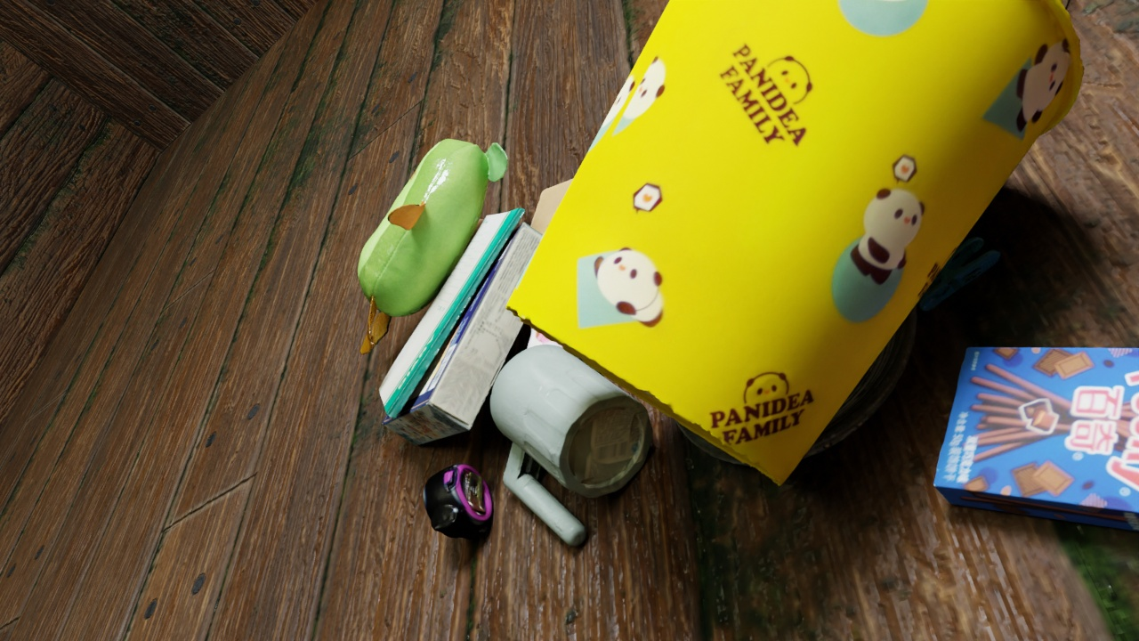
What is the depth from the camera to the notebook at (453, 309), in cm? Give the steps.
Edge pixels: (512, 209), (384, 412)
Actual span parallel to the image plane ~ 22.1 cm
Span in the image = sqrt((512 - 384)**2 + (412 - 209)**2) = 240 px
Focal length ~ 820 px
Depth = focal length * actual span / span in the image = 820 * 22.1 / 240 = 75.5 cm
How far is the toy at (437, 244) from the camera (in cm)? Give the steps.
Edge pixels: (498, 144), (360, 352)
Actual span parallel to the image plane ~ 25.6 cm
Span in the image = sqrt((498 - 360)**2 + (352 - 144)**2) = 250 px
Depth = focal length * actual span / span in the image = 820 * 25.6 / 250 = 84.0 cm
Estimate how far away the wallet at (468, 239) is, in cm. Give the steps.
Edge pixels: (483, 213), (442, 282)
Actual span parallel to the image plane ~ 9.0 cm
Span in the image = sqrt((483 - 442)**2 + (282 - 213)**2) = 80 px
Depth = focal length * actual span / span in the image = 820 * 9.0 / 80 = 92.2 cm
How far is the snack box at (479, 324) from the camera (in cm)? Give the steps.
Edge pixels: (540, 235), (399, 436)
Actual span parallel to the image plane ~ 22.4 cm
Span in the image = sqrt((540 - 399)**2 + (436 - 235)**2) = 246 px
Depth = focal length * actual span / span in the image = 820 * 22.4 / 246 = 74.7 cm
